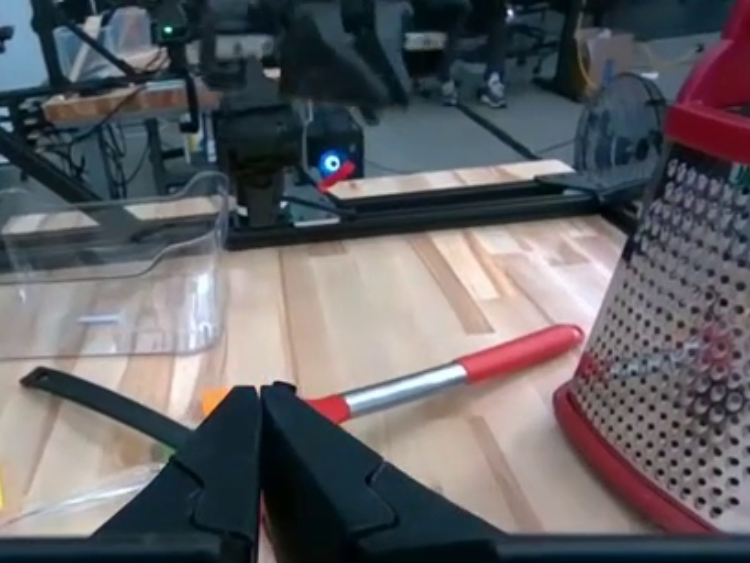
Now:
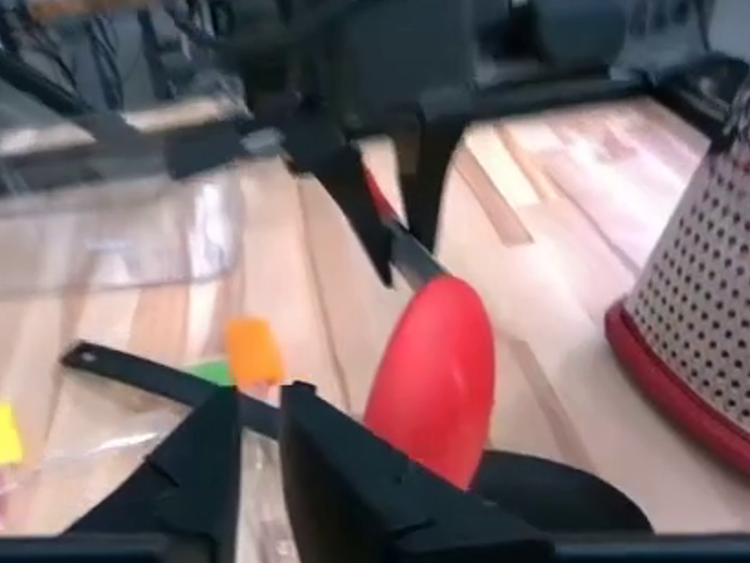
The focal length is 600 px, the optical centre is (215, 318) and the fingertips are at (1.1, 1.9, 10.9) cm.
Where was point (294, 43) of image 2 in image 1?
[285, 150]
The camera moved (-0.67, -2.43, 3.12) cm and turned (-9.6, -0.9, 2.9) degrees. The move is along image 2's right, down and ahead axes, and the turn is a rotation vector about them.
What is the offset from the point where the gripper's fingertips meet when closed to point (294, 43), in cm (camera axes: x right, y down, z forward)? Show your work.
In image 1: (285, 150)
Lens distortion: too large to triangulate
Estimated depth ~ 24.2 cm
Right of the camera = (x - centre x) * depth / focal length = (294 - 215) * 24.2 / 600 = 3.2 cm
Down from the camera = (y - centre y) * depth / focal length = (43 - 318) * 24.2 / 600 = -11.1 cm
Offset = (right, down, depth) - fingertips = (3.2, -11.1, 24.2) - (1.1, 1.9, 10.9) = (2.1, -13.0, 13.3) cm
Between the fingers? no
